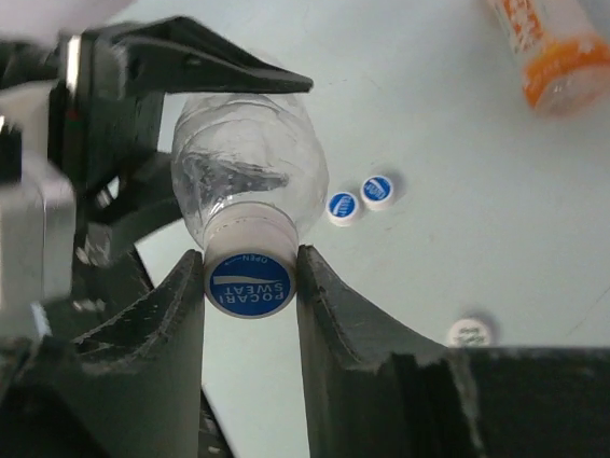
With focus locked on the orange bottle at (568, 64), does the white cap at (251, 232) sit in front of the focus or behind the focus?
in front of the focus
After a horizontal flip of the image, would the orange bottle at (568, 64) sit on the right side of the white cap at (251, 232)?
no
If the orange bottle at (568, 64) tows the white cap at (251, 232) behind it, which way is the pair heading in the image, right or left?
right
